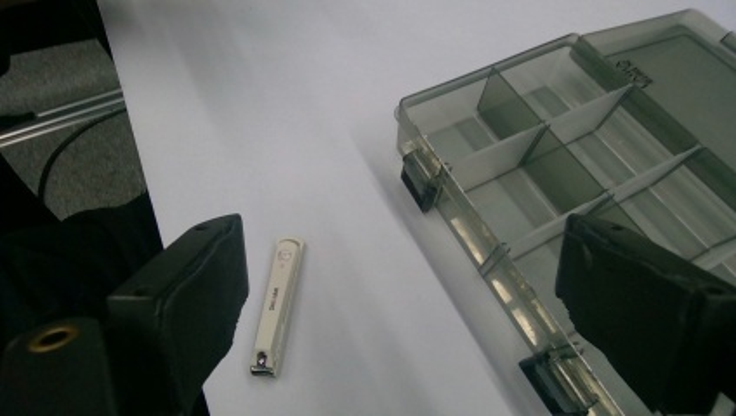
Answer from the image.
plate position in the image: No plate in this image
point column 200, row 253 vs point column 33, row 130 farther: point column 33, row 130
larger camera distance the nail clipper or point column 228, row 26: point column 228, row 26
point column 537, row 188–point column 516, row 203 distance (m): 0.017
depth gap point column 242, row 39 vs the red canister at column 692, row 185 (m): Not visible
